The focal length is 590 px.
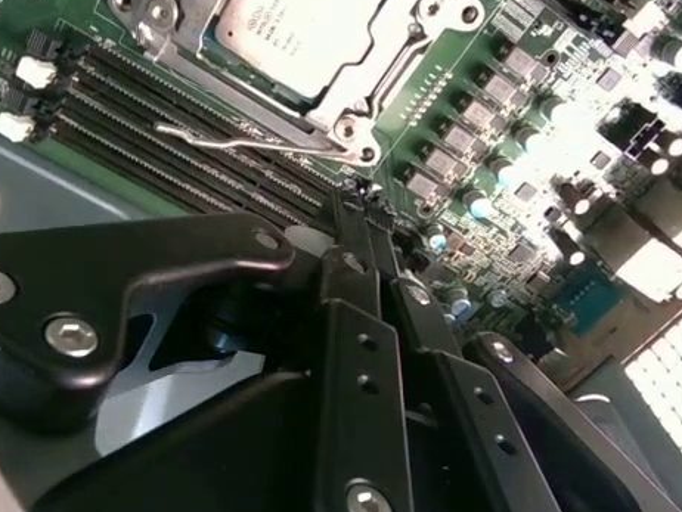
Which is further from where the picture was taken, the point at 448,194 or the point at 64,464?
the point at 448,194

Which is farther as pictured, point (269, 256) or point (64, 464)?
point (269, 256)

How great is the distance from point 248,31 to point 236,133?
36mm

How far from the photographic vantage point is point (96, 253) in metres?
0.086

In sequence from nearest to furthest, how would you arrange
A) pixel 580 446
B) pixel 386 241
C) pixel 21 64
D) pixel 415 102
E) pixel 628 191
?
pixel 580 446
pixel 386 241
pixel 21 64
pixel 415 102
pixel 628 191

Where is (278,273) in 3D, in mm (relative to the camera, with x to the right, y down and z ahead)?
(-12, 3, 109)

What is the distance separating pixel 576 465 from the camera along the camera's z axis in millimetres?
99

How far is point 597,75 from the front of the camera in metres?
0.201

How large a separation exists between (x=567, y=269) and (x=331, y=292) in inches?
6.32

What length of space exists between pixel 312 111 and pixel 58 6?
87 mm

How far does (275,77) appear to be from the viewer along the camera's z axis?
0.611ft

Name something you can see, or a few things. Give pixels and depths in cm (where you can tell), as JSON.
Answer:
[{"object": "cpu cover", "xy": [427, 18], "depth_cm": 18.3}, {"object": "thin wire locking lever", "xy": [226, 142]}]

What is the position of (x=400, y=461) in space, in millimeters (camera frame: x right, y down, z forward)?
(7, 25, 72)

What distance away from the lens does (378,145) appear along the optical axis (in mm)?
209

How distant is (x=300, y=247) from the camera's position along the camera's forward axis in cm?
12.8

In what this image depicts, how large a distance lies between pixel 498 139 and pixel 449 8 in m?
0.050

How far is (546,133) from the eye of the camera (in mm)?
210

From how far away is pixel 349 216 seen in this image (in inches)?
5.83
